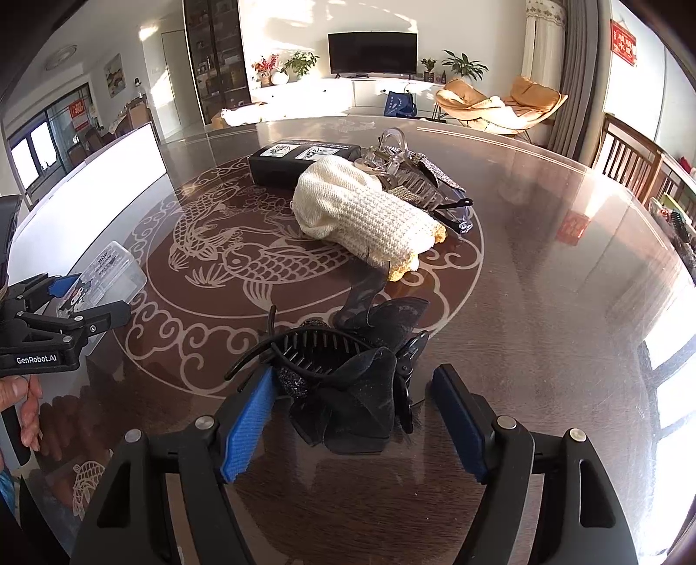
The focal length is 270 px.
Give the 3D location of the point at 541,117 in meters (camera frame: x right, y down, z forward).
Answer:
(1.299, -1.239, 1.172)

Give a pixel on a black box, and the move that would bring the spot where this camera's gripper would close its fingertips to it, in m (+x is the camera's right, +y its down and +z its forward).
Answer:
[300,163], offset (-0.046, -0.154, 0.081)

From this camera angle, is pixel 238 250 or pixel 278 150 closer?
pixel 238 250

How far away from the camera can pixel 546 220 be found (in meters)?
0.207

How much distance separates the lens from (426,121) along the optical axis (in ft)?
1.337

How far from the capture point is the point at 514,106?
1253 mm

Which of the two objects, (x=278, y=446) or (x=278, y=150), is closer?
(x=278, y=446)

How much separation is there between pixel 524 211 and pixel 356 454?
0.254 metres

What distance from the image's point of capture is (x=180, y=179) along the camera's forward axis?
304 mm

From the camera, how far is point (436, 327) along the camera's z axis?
0.141 meters

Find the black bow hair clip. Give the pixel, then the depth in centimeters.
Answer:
[348, 386], 9.7 centimeters

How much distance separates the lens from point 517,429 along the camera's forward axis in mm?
64

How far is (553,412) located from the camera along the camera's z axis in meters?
0.102

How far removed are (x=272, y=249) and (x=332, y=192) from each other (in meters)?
0.061

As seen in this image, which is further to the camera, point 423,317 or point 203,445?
point 423,317

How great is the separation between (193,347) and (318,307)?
0.262ft

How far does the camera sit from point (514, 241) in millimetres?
186

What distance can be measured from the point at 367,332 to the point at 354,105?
112.86 inches

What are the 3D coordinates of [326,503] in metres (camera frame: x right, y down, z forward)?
(-0.011, 0.086, 0.088)
